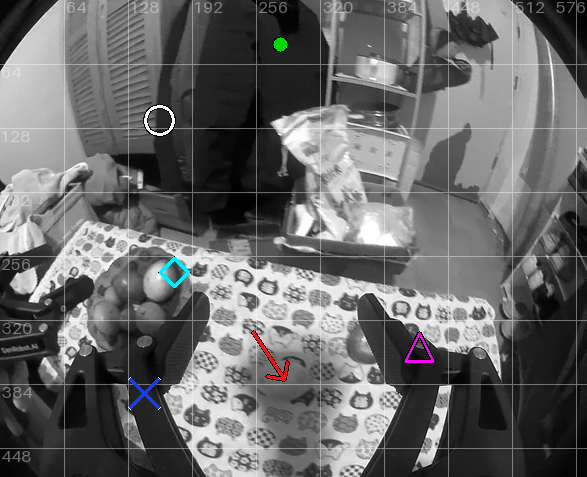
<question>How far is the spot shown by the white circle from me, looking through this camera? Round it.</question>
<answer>57 centimetres</answer>
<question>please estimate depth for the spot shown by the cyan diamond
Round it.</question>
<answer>39 centimetres</answer>
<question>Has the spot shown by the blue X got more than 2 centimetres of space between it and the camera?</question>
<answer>yes</answer>
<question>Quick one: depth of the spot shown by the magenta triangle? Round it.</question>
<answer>7 centimetres</answer>
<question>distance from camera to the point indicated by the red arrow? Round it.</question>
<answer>26 centimetres</answer>
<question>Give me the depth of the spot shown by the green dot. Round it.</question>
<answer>45 centimetres</answer>
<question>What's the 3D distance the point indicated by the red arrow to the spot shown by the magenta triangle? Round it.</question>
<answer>24 centimetres</answer>
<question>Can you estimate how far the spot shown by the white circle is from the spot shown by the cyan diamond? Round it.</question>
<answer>51 centimetres</answer>
